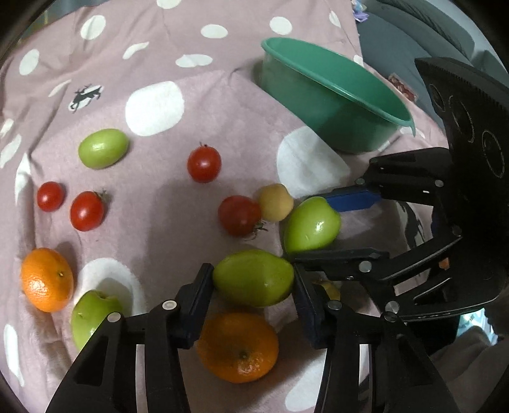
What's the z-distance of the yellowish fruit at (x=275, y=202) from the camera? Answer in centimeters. approx. 13.2 cm
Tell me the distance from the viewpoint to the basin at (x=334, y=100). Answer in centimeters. approx. 13.1 cm
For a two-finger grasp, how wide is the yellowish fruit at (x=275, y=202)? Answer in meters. approx. 0.025 m
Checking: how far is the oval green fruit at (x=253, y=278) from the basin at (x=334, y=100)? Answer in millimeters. approx. 148 mm
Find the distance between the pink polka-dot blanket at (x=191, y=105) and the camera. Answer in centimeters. approx. 18.5 cm
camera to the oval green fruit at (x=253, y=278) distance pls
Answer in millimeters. approx. 94 mm
